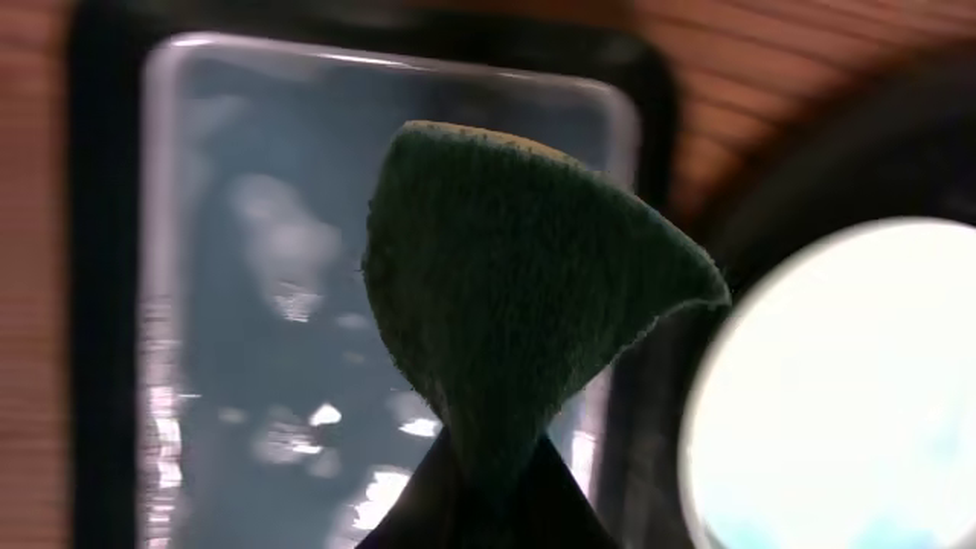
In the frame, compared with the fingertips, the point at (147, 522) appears lower.
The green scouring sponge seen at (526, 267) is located 37mm from the end effector's fingertips.
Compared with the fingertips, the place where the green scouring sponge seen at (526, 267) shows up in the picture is higher.
